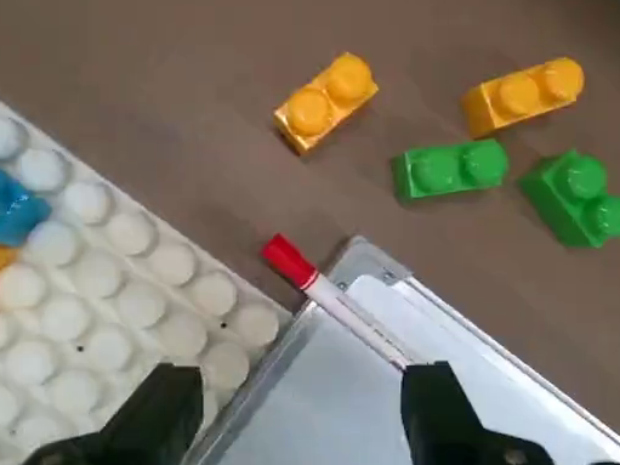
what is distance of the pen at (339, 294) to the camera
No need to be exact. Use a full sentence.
The photo places the pen at (339, 294) at a depth of 0.30 m.
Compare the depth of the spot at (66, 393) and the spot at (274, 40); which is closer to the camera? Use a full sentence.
Between the spot at (66, 393) and the spot at (274, 40), the one closer to the camera is the spot at (66, 393).
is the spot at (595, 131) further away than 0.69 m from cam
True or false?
False
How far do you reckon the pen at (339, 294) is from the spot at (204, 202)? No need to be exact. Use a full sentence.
The 3D distance between the pen at (339, 294) and the spot at (204, 202) comes to 0.11 m.
